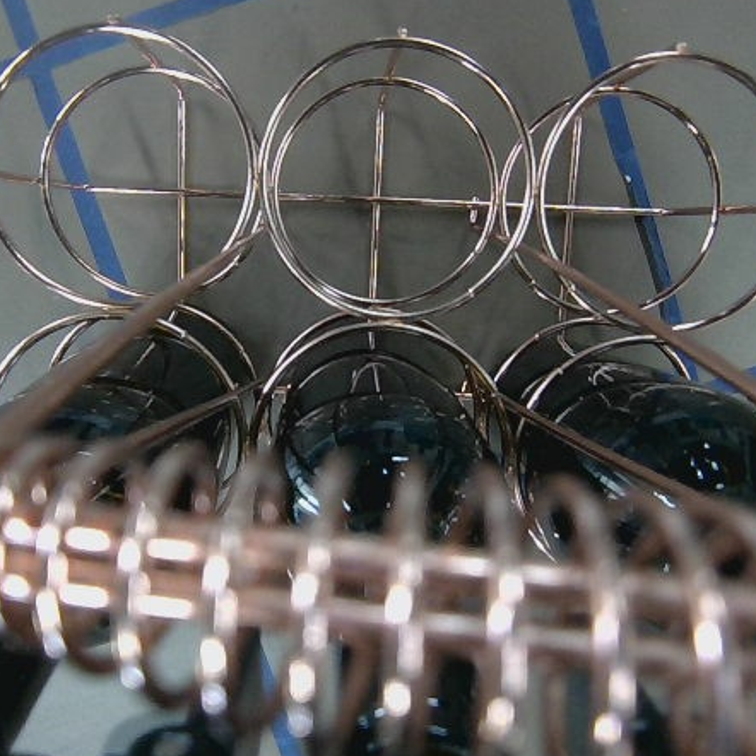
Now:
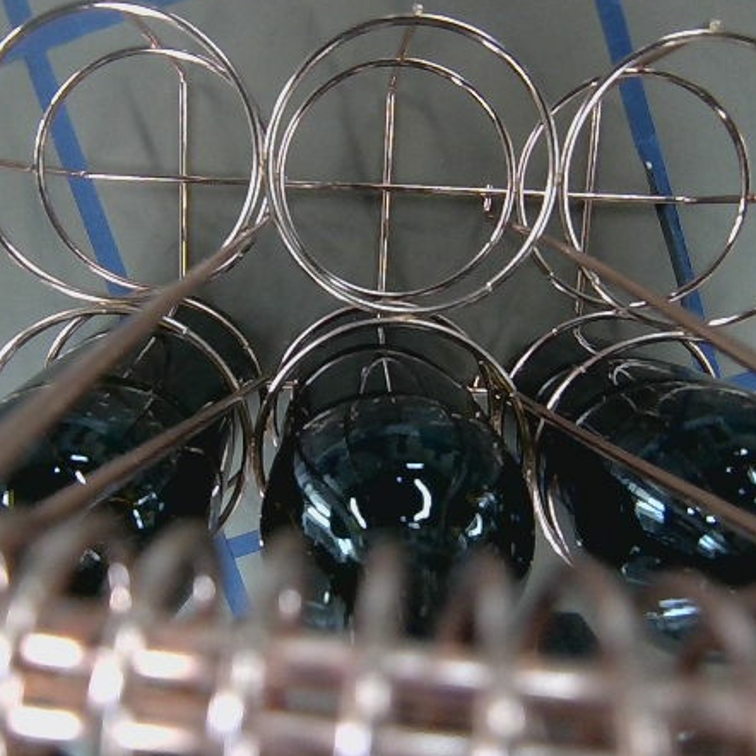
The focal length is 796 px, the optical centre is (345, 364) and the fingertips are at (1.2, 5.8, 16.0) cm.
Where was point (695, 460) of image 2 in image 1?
[662, 453]
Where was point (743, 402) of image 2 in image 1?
[709, 400]
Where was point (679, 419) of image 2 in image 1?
[649, 415]
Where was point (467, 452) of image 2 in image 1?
[449, 446]
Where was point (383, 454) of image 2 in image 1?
[370, 447]
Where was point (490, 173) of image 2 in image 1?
[475, 186]
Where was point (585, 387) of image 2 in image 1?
[563, 387]
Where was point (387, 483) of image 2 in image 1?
[373, 474]
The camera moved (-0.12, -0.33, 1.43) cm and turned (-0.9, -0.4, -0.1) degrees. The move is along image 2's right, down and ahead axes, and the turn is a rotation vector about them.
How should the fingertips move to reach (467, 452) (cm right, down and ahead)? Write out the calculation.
Match in image 1: (449, 446)
Lens distortion: small
Without the rotation = (449, 446) rotated by (0.9, 0.4, 0.1) degrees = (454, 434)
Parallax in y = 434 - 452 = -18 px
Pixels from centre = 434 - 364 = 70 px
Depth = (focal length * move down - pixels from centre * move ahead) / parallax = (796 * (-0.33) - 70 * 1.43) / (-18) = (-262.68 - 100.1) / (-18) = -362.78 / (-18) = 20.2 cm
Right of the camera = (x - centre x) * depth / focal length = (467 - 345) * 20.2 / 796 = 3.1 cm
Down from the camera = (y - centre y) * depth / focal length = (452 - 364) * 20.2 / 796 = 2.2 cm
Offset = (right, down, depth) - fingertips = (3.1, 2.2, 20.2) - (1.2, 5.8, 16.0) = (1.9, -3.6, 4.2) cm
Would the fingertips close on that exact spot? no
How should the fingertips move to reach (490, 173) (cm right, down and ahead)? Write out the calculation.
Match in image 1: (475, 186)
Lens distortion: small
Without the rotation = (475, 186) rotated by (0.9, 0.4, 0.1) degrees = (482, 173)
Parallax in x = 482 - 490 = -8 px, too small to triangulate
Estimated depth ~ 34.4 cm
Right of the camera = (x - centre x) * depth / focal length = (490 - 345) * 34.4 / 796 = 6.3 cm
Down from the camera = (y - centre y) * depth / focal length = (173 - 364) * 34.4 / 796 = -8.3 cm
Offset = (right, down, depth) - fingertips = (6.3, -8.3, 34.4) - (1.2, 5.8, 16.0) = (5.1, -14.1, 18.4) cm
Would the fingertips close on that exact spot? no
